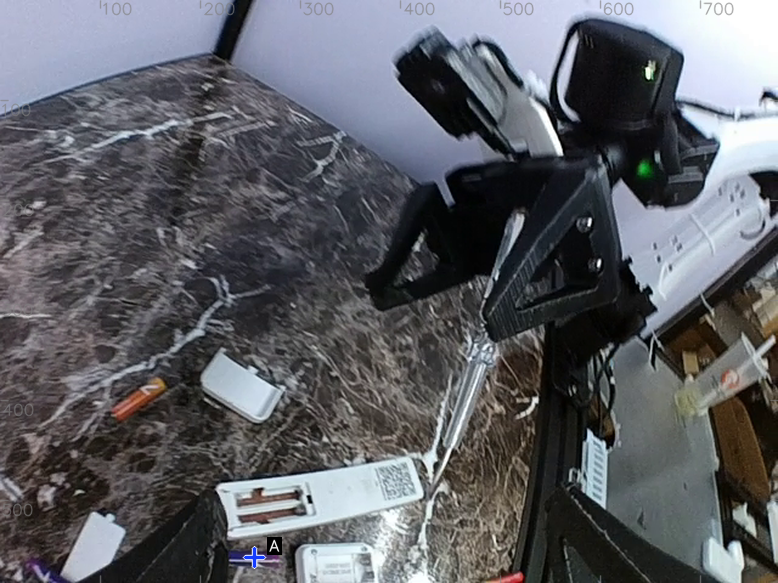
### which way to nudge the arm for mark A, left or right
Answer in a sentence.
Aligning the TCP with mark A requires a shift to the left.

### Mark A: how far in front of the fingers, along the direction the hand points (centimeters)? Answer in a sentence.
The fingertips would draw level with mark A after a forward move of 6.7 centimeters.

